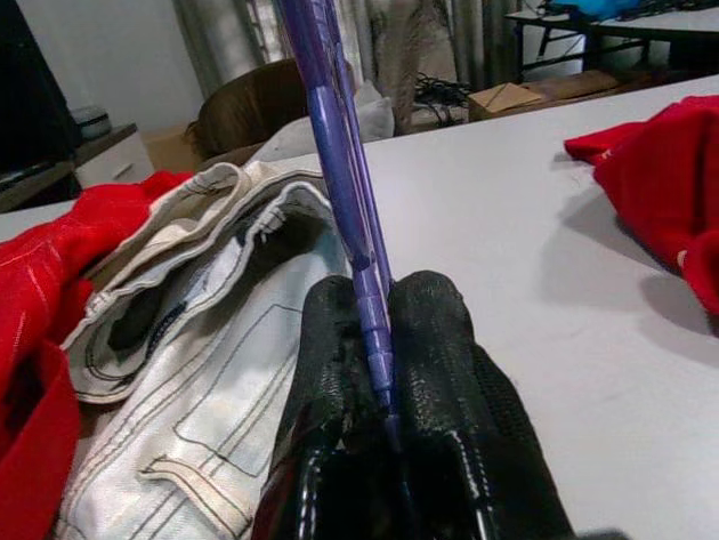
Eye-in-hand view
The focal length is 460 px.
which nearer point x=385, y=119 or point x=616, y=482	Point x=616, y=482.
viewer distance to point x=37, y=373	19 centimeters.
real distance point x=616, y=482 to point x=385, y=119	107 centimeters.
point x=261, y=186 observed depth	21 centimeters.
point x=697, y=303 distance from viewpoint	26 centimeters.
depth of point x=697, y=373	22 centimeters.
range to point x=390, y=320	8 centimeters.
